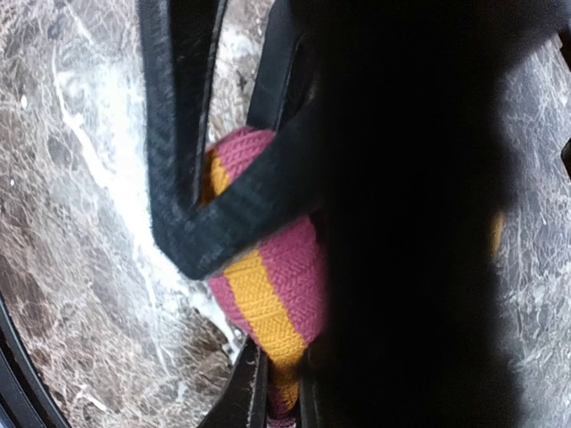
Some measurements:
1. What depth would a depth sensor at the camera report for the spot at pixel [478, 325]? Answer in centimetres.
roughly 11.2 centimetres
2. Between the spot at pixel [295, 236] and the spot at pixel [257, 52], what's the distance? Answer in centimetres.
roughly 7.0 centimetres
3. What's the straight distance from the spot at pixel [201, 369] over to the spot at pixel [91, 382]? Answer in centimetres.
roughly 5.2 centimetres
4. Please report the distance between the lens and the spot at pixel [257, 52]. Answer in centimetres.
roughly 9.8 centimetres
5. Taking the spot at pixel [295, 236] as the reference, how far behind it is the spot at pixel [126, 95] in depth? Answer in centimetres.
roughly 2.6 centimetres
